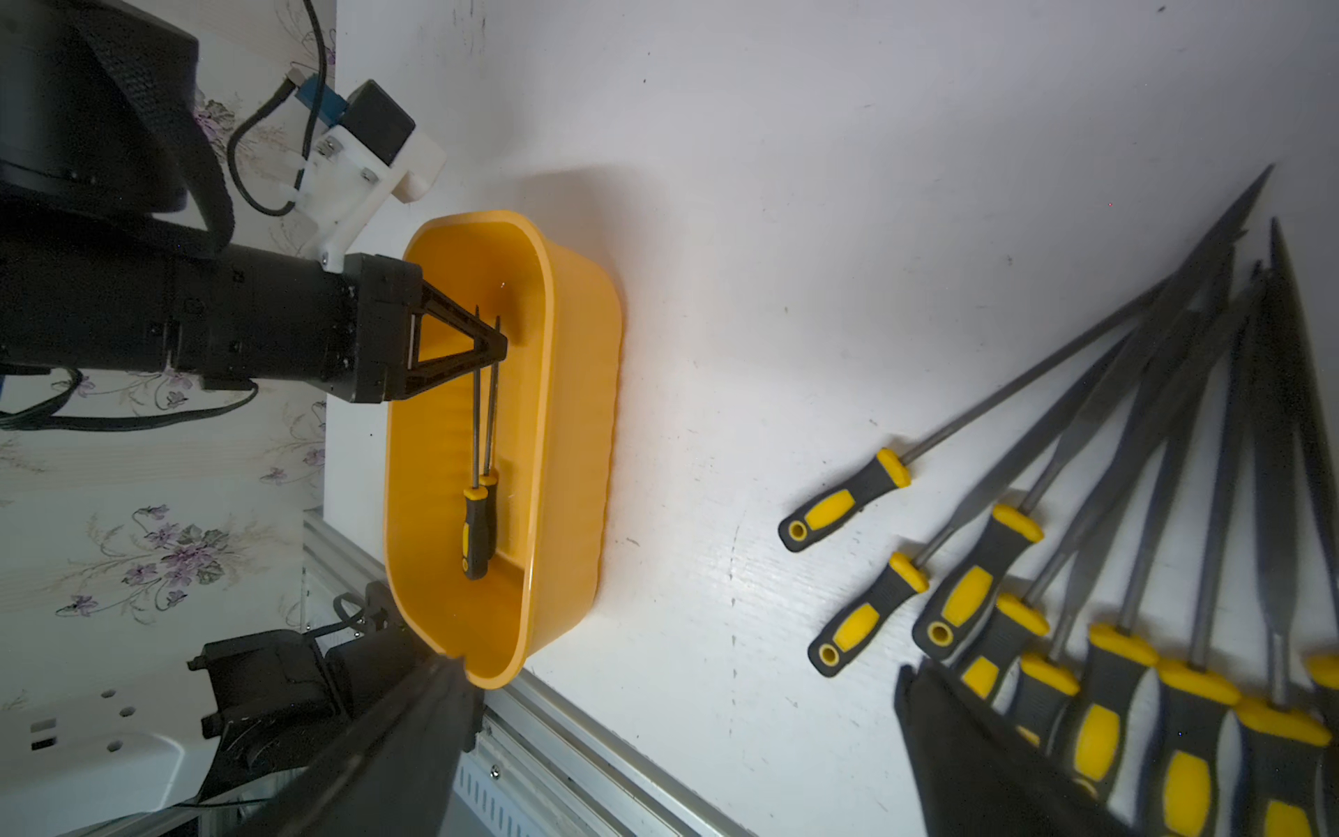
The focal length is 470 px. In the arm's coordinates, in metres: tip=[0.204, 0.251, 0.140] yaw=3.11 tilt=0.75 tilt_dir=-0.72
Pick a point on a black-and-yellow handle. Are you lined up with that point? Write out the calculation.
Black-and-yellow handle: at (886, 475)
Spot straight below the gripper: (857, 534)
Error right in the picture: about 0.013 m
Error up in the picture: about 0.026 m
Picture right, in the arm's axes = (cos(yaw), sin(yaw)) = (cos(3.11), sin(3.11)) = (-1.000, 0.032)
Picture up, in the arm's axes = (-sin(yaw), cos(yaw)) = (-0.032, -1.000)
Move = error right * picture right + error up * picture up = 0.013 * (-1.000, 0.032) + 0.026 * (-0.032, -1.000) = (-0.014, -0.026) m
Goal = tip + move = (0.204, 0.251) + (-0.014, -0.026) = (0.190, 0.225) m
Length of the move = sqrt((-0.014)^2 + (-0.026)^2) = 0.030 m
Lined up (within 0.02 m)? 0.030 >= 0.02, so no
